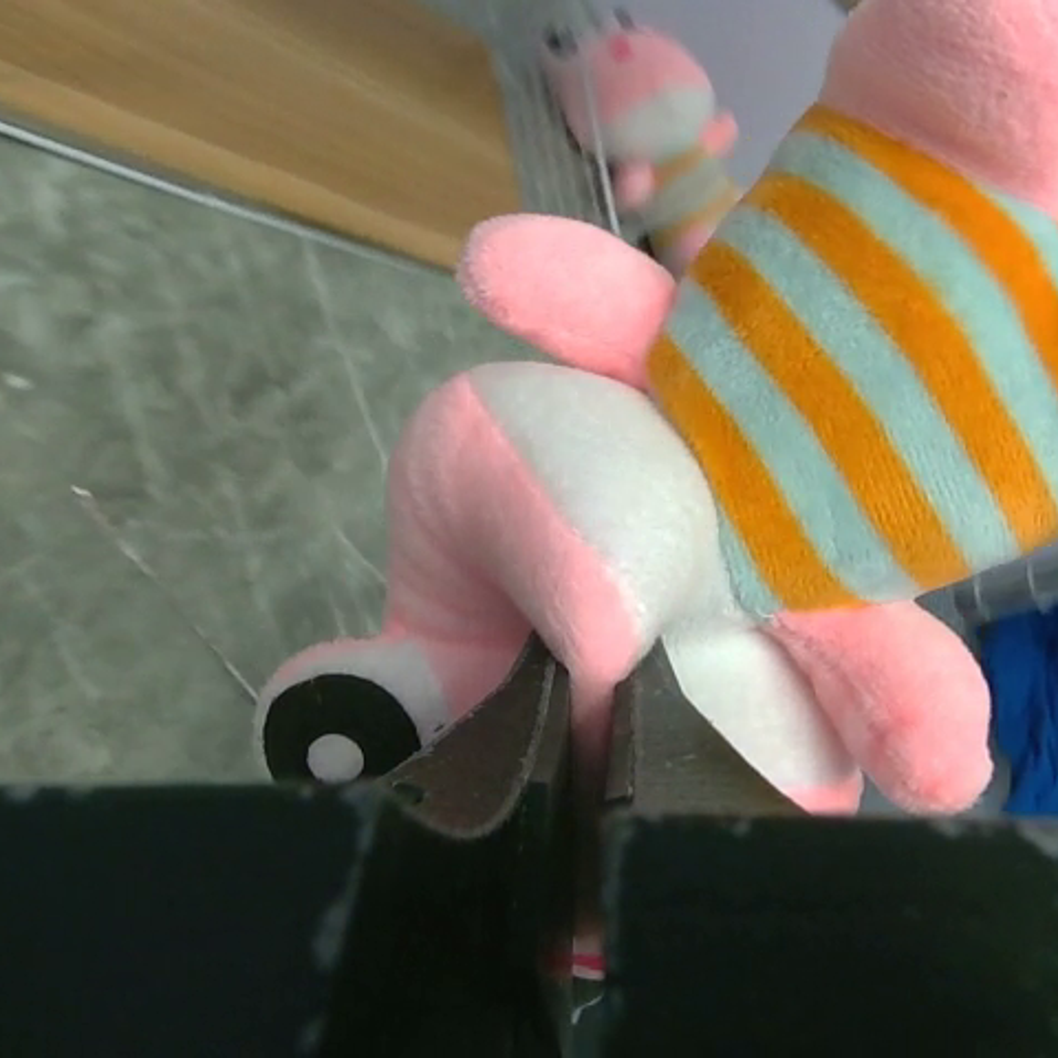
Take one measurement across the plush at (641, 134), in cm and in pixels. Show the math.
Physical size ≈ 9.3 cm
Endpoints: (604, 159), (710, 88)
Apparent size = √((710 − 604)² + (159 − 88)²) = 128 px
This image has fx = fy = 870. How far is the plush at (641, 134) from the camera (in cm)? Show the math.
Distance = focal length × physical size ÷ apparent size = 870 × 9.3 ÷ 128 = 63.2 cm
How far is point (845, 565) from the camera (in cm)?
13.8
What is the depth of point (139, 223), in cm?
35.3
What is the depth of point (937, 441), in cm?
12.9
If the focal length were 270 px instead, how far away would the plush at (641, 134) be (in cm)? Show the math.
Distance = focal length × physical size ÷ apparent size = 270 × 9.3 ÷ 128 = 19.6 cm
